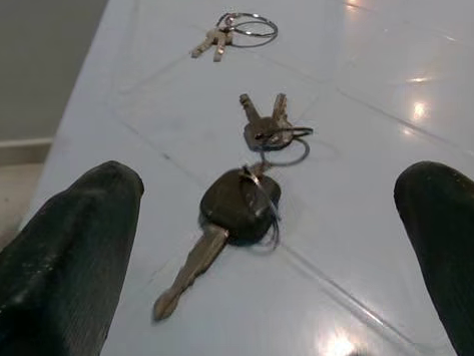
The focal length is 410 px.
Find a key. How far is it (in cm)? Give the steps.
Position in the image: (260, 135)
Opposite edges: (247, 123), (286, 119)
Span in pixels = √((286 - 247)² + (123 - 119)²) = 39 px
Actual span ≈ 2.3 cm
Distance from the camera = focal length × actual span / span in pixels = 410 × 2.3 / 39 = 24.2 cm
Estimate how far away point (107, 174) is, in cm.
8.9
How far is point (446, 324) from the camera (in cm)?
8.3
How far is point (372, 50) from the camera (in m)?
0.300
